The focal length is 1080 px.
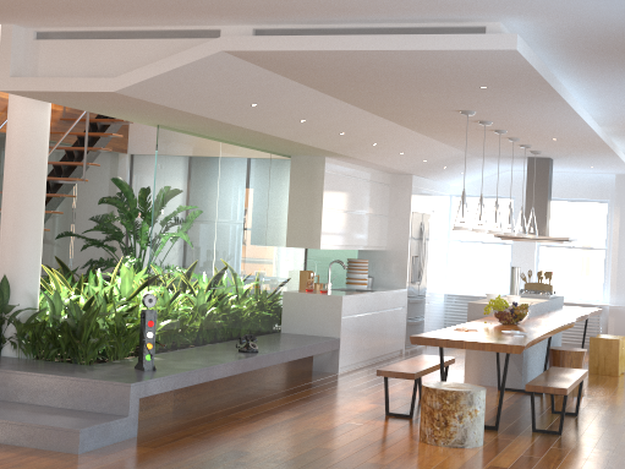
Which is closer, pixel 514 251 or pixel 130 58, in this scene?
pixel 130 58

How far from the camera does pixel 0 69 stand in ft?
23.5

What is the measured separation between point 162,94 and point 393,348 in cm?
682

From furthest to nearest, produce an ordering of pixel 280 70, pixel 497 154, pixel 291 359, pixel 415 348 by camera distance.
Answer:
pixel 415 348, pixel 497 154, pixel 291 359, pixel 280 70

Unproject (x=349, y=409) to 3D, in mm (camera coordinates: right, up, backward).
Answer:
(307, -1456, -9074)

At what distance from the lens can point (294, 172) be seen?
11612mm

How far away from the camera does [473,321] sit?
403 inches

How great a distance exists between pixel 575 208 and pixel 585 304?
1414 mm

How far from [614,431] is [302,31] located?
4296mm

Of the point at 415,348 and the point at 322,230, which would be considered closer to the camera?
the point at 322,230

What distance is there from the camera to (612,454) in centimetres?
770

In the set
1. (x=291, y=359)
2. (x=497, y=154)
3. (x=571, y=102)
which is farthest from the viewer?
(x=497, y=154)

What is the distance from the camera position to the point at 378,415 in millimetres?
8847

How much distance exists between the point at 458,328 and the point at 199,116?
2859 millimetres

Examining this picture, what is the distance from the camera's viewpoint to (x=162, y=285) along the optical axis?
29.9 ft

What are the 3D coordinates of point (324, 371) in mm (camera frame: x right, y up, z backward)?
(130, -1439, -11448)

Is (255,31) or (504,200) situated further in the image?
(504,200)

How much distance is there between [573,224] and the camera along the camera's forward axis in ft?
51.5

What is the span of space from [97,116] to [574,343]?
302 inches

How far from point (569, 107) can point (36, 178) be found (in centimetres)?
417

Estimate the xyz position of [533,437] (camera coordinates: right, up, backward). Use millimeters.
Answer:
(1674, -1534, -8215)

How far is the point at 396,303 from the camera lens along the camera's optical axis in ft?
43.8

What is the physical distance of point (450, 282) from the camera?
53.4 feet
